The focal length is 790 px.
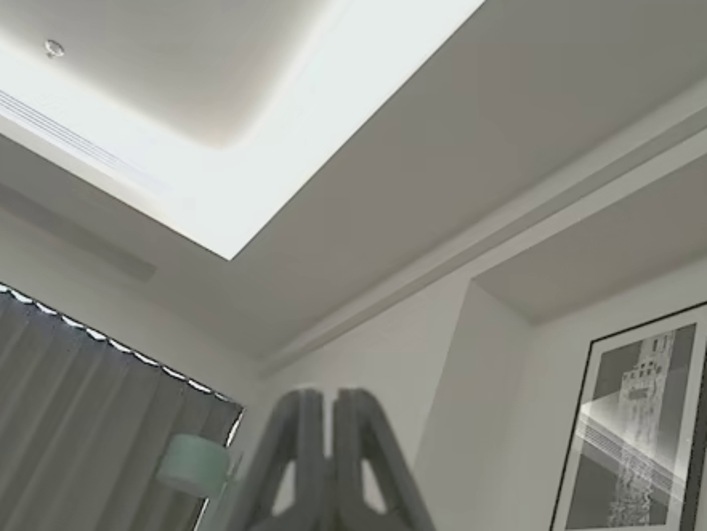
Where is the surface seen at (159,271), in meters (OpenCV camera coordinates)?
(-0.900, 0.030, 3.615)

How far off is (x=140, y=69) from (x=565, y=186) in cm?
156.6

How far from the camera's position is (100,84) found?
2.99 metres

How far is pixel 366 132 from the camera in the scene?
2.48 meters

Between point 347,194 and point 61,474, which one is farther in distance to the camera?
point 61,474

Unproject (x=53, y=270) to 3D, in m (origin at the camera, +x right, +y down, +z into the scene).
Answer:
(-1.451, 0.022, 3.752)

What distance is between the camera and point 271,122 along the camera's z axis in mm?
2852

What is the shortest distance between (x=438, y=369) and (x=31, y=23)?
6.201ft

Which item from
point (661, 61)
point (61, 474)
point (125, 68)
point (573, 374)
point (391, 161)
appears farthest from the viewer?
point (61, 474)

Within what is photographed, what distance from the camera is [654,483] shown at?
1701 millimetres

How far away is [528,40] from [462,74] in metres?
0.21

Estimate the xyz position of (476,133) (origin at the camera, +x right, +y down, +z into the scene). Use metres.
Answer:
(0.354, -0.377, 2.337)

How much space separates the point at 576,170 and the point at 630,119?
19.2cm

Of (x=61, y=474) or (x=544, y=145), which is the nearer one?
(x=544, y=145)

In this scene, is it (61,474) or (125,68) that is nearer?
(125,68)

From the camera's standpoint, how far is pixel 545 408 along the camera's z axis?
2.27 meters

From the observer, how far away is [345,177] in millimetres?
2673

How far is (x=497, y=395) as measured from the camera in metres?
2.39

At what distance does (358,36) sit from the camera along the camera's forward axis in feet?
7.86

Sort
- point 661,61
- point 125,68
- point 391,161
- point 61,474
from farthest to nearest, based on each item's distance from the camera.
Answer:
1. point 61,474
2. point 125,68
3. point 391,161
4. point 661,61

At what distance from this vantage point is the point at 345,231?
2907 mm

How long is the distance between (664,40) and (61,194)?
2451mm

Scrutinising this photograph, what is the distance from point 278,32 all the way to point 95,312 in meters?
1.89
